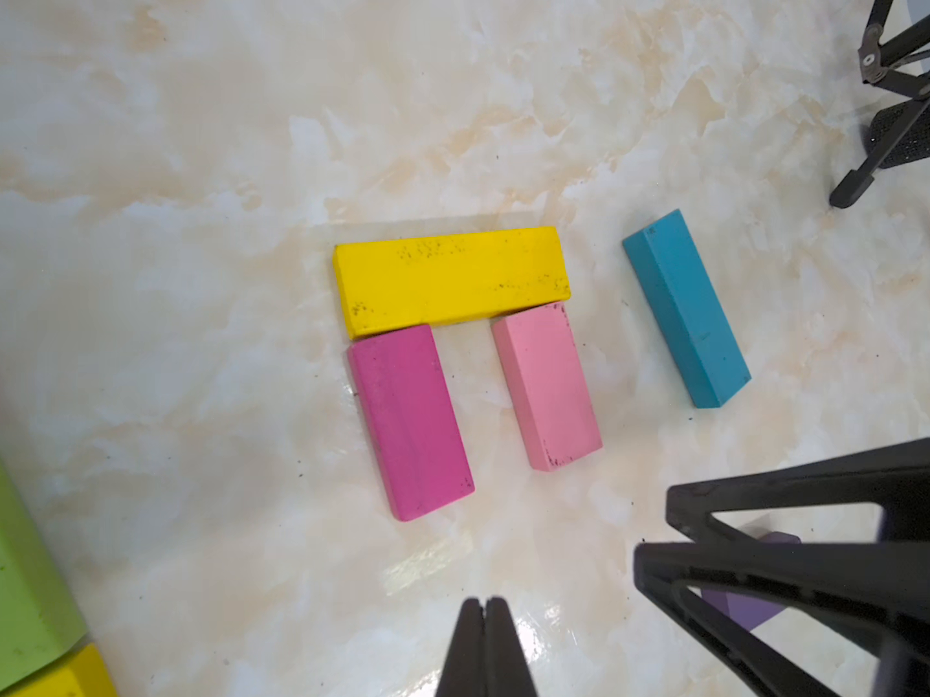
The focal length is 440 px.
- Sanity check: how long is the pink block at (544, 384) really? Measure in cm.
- Approximately 5.9 cm.
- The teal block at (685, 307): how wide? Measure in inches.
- Looks like 1.2 in.
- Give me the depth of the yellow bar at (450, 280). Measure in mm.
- Looks like 159 mm.
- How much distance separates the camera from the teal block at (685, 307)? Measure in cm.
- It's 20.6 cm away.
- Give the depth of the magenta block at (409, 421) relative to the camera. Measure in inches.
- The magenta block at (409, 421) sits about 5.9 in away.
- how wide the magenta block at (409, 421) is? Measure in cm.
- Maybe 3.0 cm.
